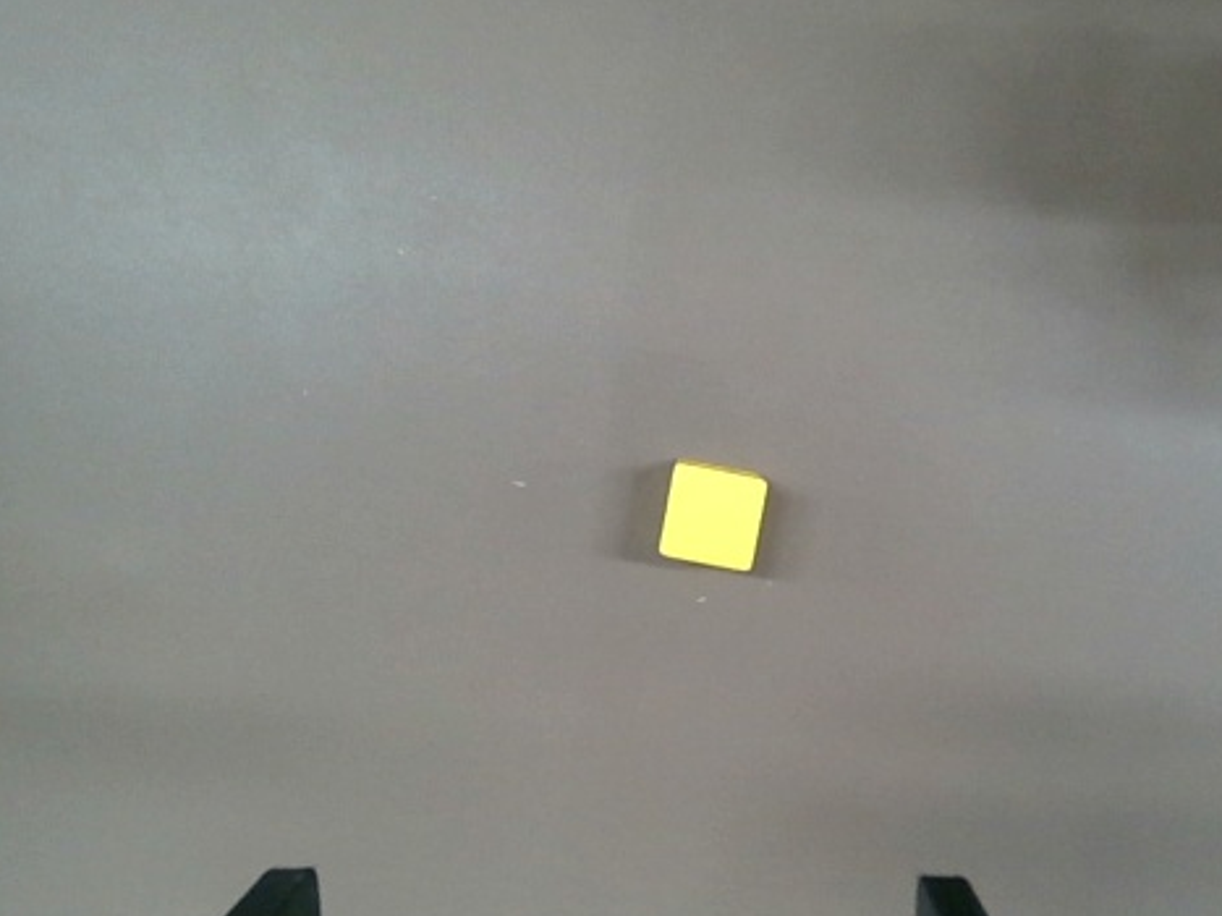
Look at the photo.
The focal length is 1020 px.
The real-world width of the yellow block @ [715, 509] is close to 1.9 inches.
